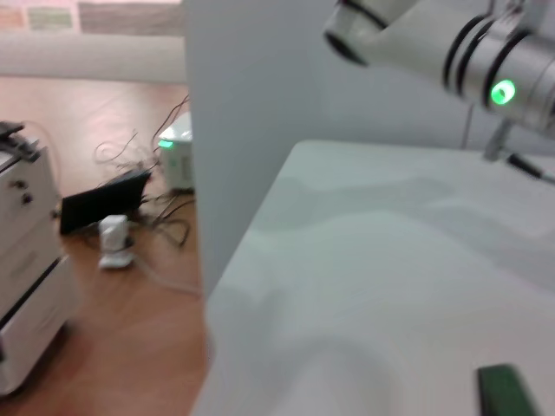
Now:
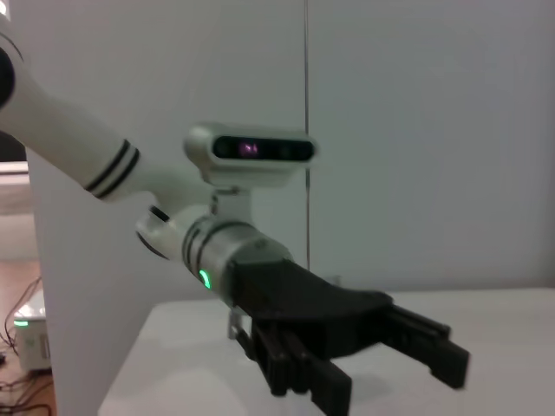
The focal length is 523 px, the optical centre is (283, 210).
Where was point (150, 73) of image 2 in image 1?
out of view
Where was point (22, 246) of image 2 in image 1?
[167, 71]
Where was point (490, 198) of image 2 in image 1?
out of view
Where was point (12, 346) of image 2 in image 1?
[157, 164]
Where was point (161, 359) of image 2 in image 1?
[304, 195]
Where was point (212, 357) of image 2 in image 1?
[357, 202]
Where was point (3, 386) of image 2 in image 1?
[149, 200]
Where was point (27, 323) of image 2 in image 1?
[171, 144]
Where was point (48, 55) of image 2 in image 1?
out of view
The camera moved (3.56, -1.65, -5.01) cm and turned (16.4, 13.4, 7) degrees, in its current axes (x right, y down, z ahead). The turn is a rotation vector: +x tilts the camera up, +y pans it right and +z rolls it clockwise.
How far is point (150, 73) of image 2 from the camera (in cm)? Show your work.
In image 1: out of view, so can't triangulate
Estimated depth ~ 68.5 cm
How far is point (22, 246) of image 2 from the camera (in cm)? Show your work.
In image 1: (167, 71)
Lens distortion: small
Without the rotation = (167, 71) rotated by (-16.4, -13.4, -7) degrees = (26, 243)
Disparity in x = 26 - 22 = 4 px, too small to triangulate
Estimated depth ~ 322.7 cm
